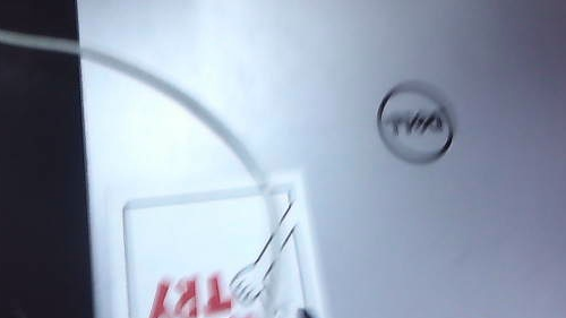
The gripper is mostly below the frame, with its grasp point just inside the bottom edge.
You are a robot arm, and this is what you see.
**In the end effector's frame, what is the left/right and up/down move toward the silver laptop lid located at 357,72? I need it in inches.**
3.0 in right, then 1.5 in down

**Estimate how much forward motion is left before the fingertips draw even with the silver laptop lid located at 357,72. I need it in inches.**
6.9 in

